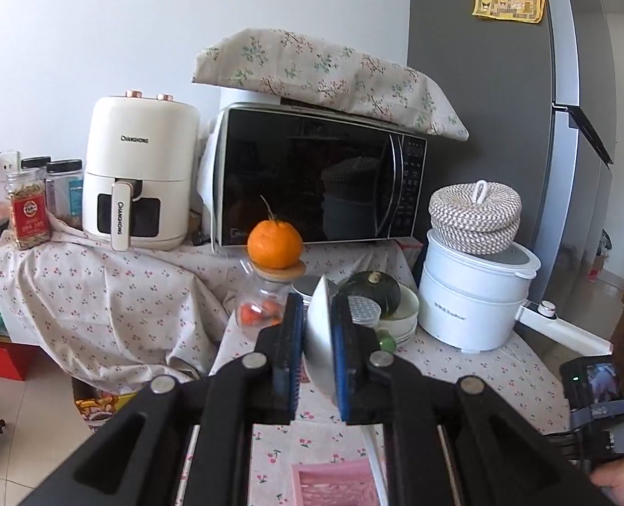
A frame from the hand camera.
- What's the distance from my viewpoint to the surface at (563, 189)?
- Close to 45.6 centimetres.
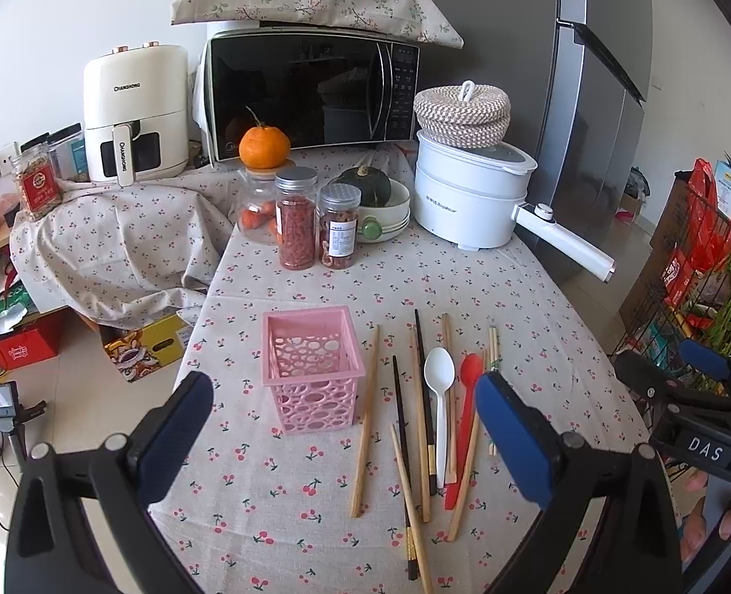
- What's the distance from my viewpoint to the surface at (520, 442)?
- Close to 7.8 centimetres.
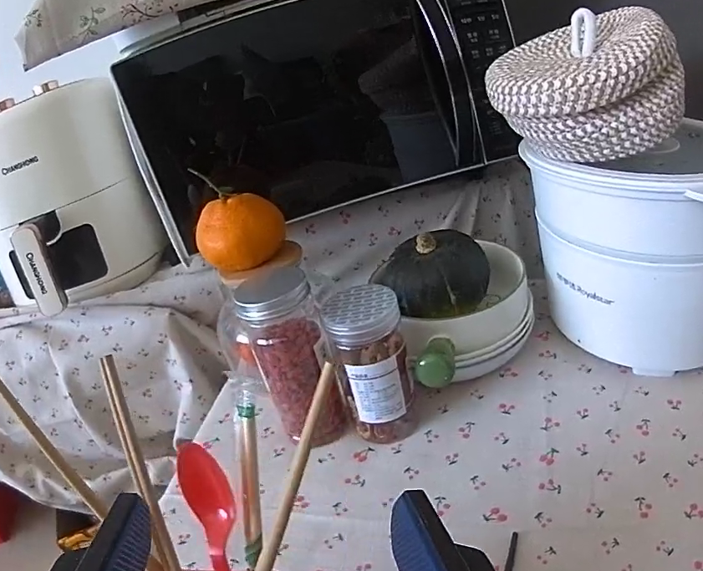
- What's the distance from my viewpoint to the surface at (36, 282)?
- Close to 52.1 centimetres.
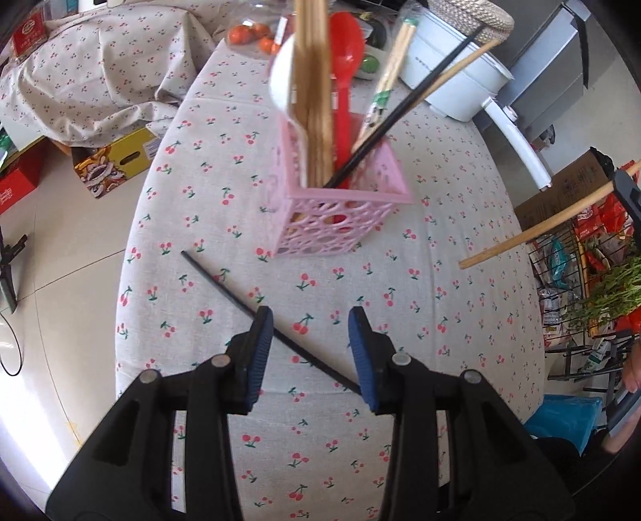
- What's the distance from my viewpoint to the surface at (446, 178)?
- Close to 31.8 centimetres.
